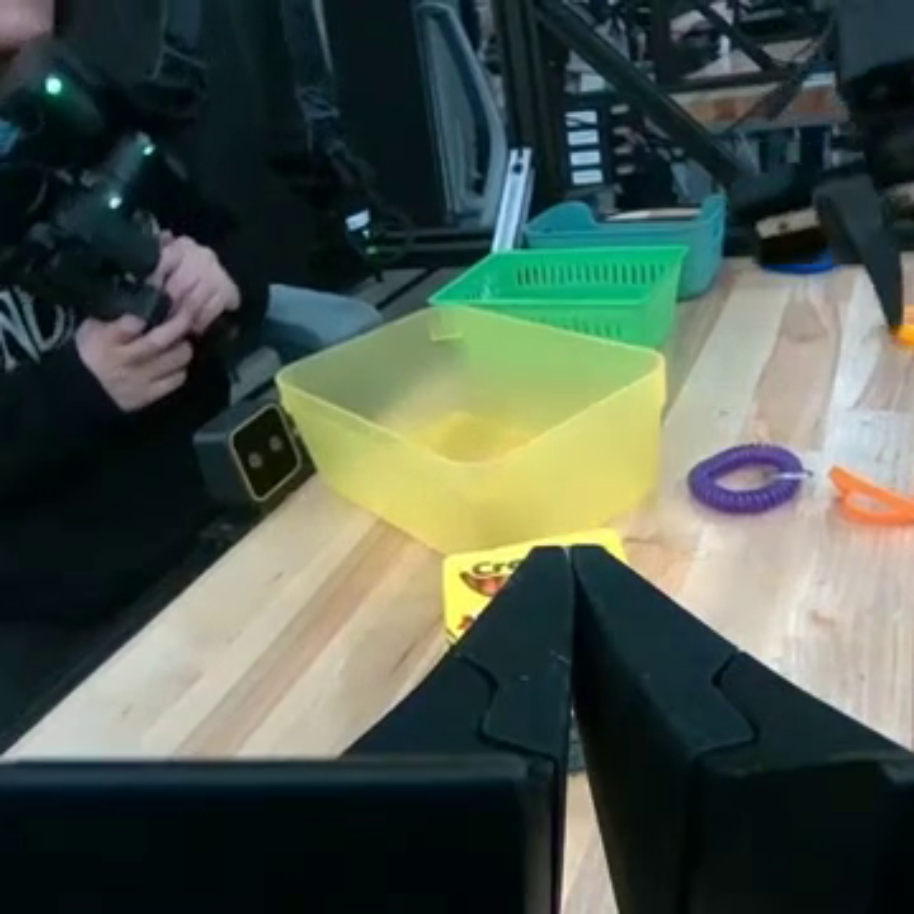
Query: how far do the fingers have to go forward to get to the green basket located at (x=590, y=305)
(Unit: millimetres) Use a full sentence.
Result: Counting only the direction the gripper points, the green basket located at (x=590, y=305) is ahead of the jaw tips by 408 millimetres.
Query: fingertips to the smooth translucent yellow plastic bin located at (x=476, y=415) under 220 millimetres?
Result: no
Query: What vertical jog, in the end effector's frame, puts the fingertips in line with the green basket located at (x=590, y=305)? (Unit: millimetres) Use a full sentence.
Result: The TCP, moving up or down in the gripper frame to center on the green basket located at (x=590, y=305), needs to go 36 millimetres down.
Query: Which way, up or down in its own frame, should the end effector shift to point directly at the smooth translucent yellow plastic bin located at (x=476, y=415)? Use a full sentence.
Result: In the end effector's frame, the vertical direction toward the smooth translucent yellow plastic bin located at (x=476, y=415) is down.
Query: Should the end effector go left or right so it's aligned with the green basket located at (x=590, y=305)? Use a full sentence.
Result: The green basket located at (x=590, y=305) lies to the gripper's right.
